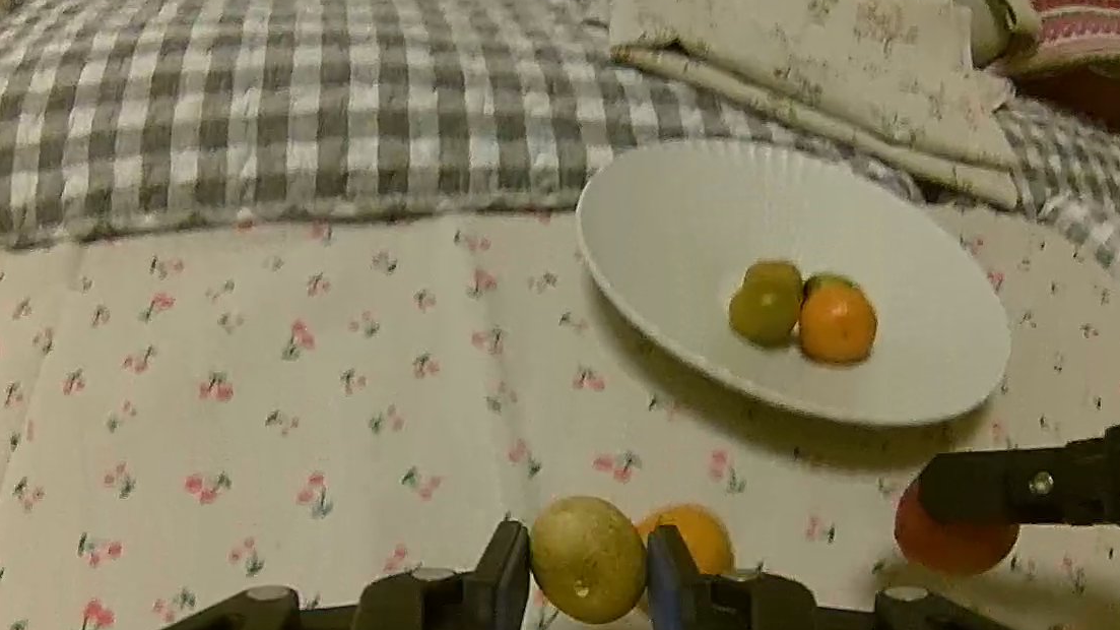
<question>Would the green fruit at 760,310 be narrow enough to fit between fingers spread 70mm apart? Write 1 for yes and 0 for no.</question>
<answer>1</answer>
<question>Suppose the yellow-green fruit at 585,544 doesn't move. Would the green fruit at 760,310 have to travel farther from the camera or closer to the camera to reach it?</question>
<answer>closer</answer>
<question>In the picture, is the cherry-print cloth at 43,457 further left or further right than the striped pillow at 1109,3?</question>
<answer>left</answer>
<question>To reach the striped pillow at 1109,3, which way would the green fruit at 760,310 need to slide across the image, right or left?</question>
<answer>right</answer>
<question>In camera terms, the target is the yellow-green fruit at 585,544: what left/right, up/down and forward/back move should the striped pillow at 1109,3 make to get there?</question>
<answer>487mm left; 371mm down; 377mm back</answer>
